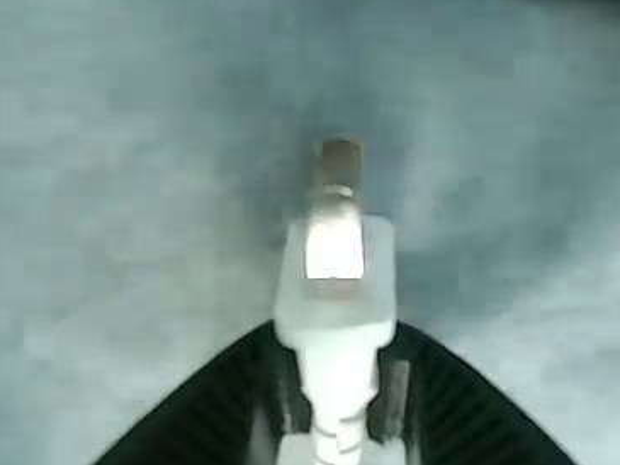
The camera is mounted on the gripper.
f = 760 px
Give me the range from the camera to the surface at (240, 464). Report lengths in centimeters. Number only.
9.6
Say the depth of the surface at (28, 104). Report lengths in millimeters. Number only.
114
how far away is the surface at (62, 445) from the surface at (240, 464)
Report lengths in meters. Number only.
0.086
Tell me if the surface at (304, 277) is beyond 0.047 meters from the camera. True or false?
True
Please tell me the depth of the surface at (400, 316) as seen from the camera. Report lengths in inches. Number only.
4.6
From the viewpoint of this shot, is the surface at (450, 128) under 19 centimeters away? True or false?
True
